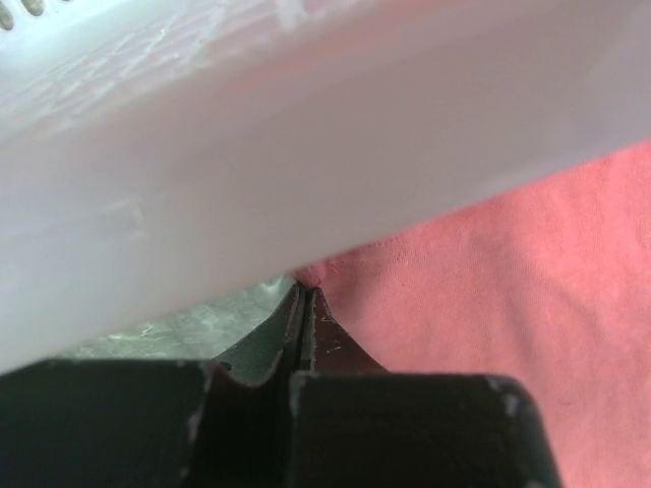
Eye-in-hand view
- the spot at pixel (144,153) distance from lens: 13 cm
- depth to the spot at pixel (601,163): 14 cm
- the spot at pixel (357,254) distance to camera: 15 cm
- d(the spot at pixel (30,284), the spot at pixel (357,254)): 12 cm
- Euclidean distance the spot at pixel (31,346) to the spot at pixel (144,153): 10 cm
- the spot at pixel (30,284) distance to camera: 15 cm
